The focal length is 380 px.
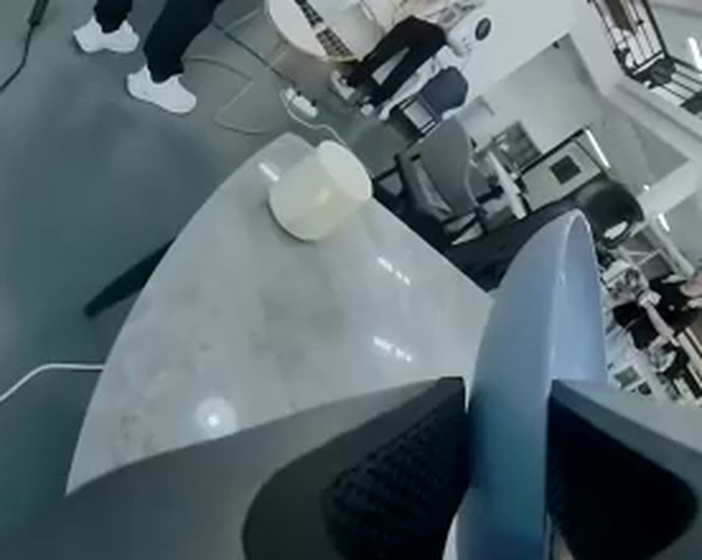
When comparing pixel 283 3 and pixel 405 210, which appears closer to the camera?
pixel 405 210

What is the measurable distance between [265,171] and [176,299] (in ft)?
0.737

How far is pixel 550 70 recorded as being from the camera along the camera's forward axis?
14.926 ft

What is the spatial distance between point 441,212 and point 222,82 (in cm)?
124.7

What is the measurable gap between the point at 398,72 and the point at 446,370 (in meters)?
2.938

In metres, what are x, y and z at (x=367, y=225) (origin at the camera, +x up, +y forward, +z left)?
(0.085, 0.615, -0.024)

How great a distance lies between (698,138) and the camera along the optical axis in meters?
2.749

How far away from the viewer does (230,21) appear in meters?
2.083

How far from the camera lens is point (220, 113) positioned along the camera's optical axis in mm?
1707

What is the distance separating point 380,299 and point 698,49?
24.697 ft

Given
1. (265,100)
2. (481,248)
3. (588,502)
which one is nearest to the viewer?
(588,502)

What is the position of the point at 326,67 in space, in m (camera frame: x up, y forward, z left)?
(1.672, 2.896, 0.286)

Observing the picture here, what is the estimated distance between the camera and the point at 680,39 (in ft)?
13.201

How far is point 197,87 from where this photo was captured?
1.650 metres

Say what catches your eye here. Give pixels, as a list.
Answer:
- plate (550, 294)

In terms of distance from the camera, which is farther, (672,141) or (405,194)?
(672,141)

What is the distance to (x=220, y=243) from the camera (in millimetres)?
387

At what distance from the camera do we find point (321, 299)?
17.81 inches
